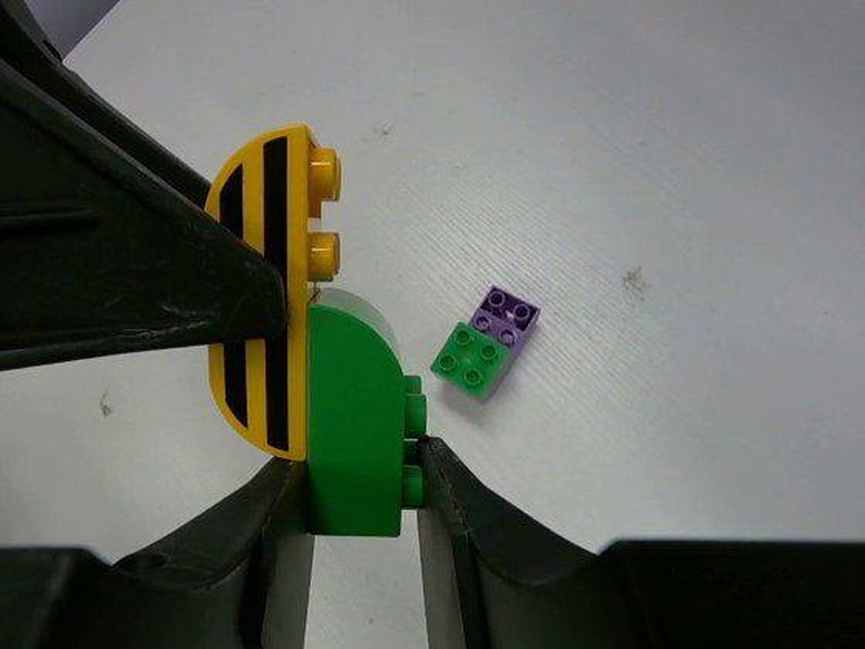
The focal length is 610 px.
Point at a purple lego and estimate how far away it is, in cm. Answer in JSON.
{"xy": [505, 319], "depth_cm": 34.8}
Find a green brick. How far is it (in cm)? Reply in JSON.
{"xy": [471, 362], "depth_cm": 32.4}
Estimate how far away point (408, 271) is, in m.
0.386
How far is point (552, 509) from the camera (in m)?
0.331
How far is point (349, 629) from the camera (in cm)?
34.5
